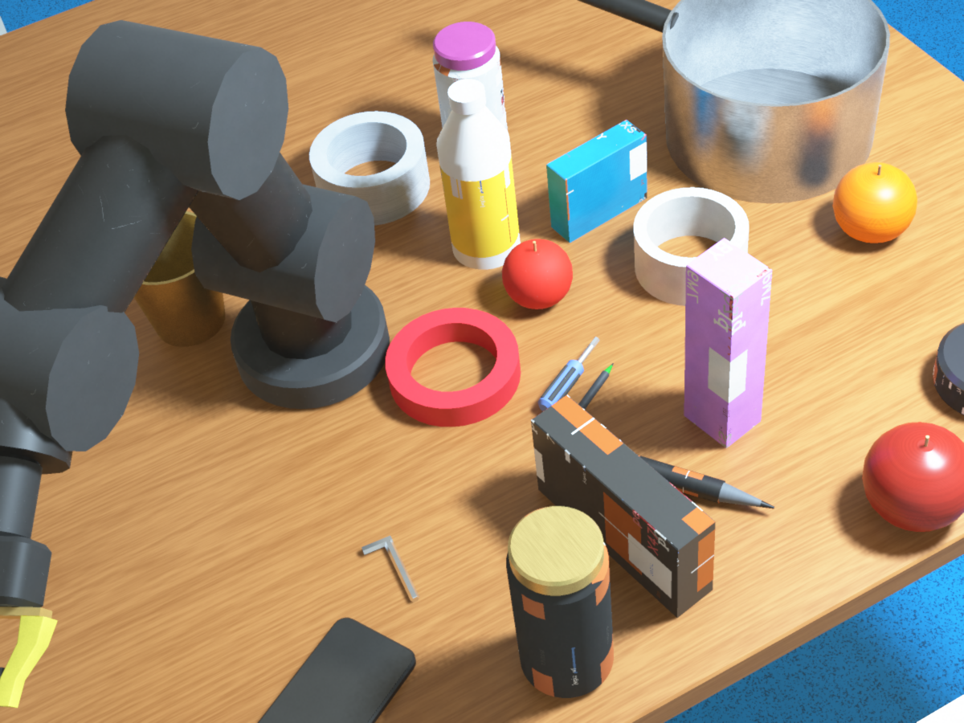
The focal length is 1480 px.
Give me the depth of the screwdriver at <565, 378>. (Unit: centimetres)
121.2 cm
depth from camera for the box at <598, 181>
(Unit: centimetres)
130.8 cm
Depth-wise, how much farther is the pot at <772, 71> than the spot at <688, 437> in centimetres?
28.3 cm
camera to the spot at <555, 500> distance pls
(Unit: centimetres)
114.3 cm
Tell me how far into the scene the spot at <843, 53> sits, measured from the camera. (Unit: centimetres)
140.9 cm
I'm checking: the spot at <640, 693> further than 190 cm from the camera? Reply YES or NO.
NO
